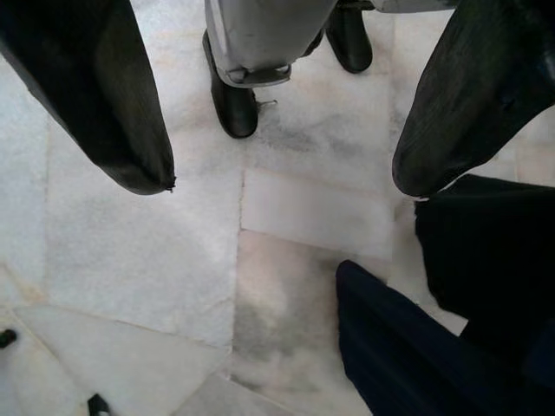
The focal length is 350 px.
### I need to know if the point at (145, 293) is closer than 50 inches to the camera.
Yep.

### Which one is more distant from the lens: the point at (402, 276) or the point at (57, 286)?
The point at (402, 276).

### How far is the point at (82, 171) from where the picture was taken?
Approx. 21.6 inches.

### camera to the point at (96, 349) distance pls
Approx. 22.3 inches.

